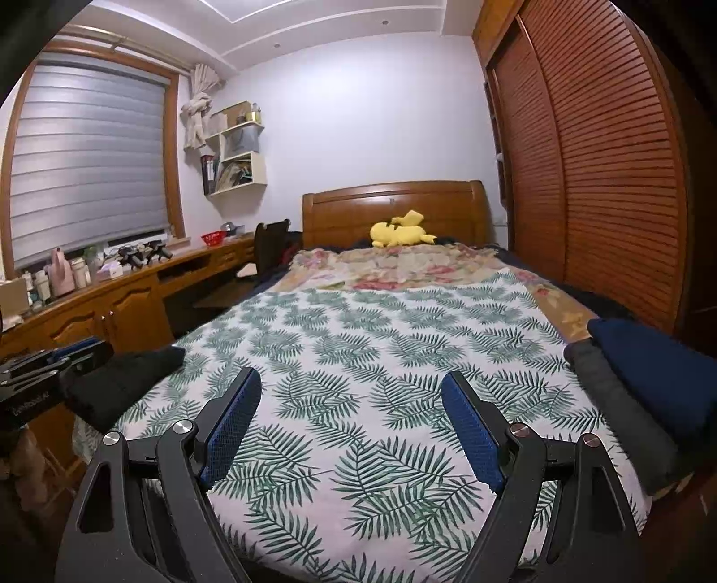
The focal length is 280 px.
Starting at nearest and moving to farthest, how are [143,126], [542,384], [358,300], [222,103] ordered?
[542,384] → [358,300] → [143,126] → [222,103]

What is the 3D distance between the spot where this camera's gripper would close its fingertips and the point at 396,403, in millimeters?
393

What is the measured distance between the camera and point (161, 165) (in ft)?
5.308

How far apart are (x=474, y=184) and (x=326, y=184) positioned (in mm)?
1211

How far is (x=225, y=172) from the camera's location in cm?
207.9

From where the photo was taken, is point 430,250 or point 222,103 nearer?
point 430,250

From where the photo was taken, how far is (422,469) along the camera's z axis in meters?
0.314

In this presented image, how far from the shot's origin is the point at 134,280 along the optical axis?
1084mm

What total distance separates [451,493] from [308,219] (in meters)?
2.179

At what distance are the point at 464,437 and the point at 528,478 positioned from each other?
3.8 cm

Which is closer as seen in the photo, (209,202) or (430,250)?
(430,250)

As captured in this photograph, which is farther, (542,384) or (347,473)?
(542,384)

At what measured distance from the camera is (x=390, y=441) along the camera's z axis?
38.1 cm

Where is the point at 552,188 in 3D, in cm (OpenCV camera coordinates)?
(96.2, -52.1, 97.5)

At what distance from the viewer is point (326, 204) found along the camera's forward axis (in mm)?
2157

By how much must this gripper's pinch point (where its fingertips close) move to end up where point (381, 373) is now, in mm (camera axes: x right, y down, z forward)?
(68, 129, 463)

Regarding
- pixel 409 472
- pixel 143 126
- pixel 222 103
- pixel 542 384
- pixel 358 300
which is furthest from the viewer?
pixel 222 103

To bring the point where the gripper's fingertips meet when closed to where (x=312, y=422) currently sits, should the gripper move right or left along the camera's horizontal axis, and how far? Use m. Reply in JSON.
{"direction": "left", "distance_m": 0.068}

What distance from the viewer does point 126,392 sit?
0.454 meters

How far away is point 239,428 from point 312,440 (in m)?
0.361

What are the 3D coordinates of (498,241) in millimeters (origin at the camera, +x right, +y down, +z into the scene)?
(1239, -475, 2027)

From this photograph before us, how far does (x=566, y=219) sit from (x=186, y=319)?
7.152 ft

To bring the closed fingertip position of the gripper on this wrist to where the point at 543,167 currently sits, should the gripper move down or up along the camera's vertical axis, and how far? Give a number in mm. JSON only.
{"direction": "up", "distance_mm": 687}

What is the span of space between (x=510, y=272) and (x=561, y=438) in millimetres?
833

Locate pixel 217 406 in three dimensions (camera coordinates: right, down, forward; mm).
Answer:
(-50, 41, 89)

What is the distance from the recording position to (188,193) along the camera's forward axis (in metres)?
1.933

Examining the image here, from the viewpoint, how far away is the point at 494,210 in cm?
196.2
